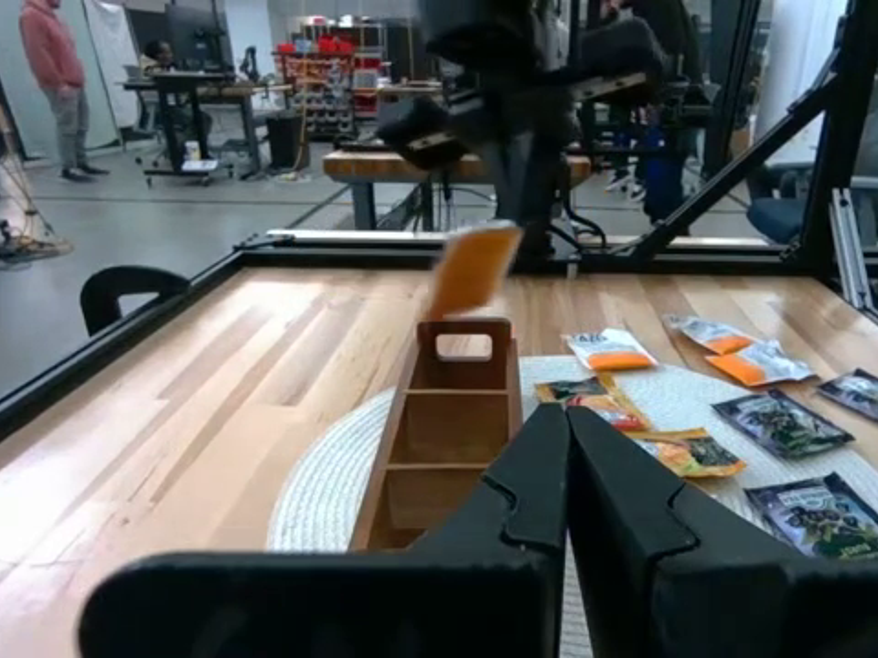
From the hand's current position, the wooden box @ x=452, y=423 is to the left.
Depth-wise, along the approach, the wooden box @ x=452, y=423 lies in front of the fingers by 9.5 inches.
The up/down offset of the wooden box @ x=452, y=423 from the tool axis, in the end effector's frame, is 5.0 inches down.
